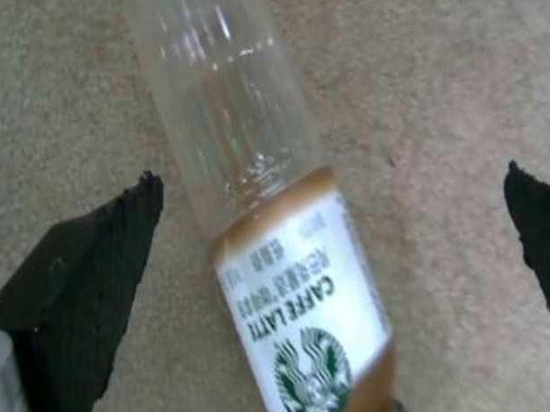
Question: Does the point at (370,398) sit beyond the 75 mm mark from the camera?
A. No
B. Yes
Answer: B

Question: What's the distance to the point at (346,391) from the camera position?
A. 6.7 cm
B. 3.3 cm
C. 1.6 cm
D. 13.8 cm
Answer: D

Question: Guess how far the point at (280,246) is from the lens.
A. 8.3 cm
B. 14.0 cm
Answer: B

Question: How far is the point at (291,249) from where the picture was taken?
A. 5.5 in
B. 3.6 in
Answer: A

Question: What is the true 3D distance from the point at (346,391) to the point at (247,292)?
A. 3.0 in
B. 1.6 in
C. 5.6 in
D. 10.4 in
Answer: B

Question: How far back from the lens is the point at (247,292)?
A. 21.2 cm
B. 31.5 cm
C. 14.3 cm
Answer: C

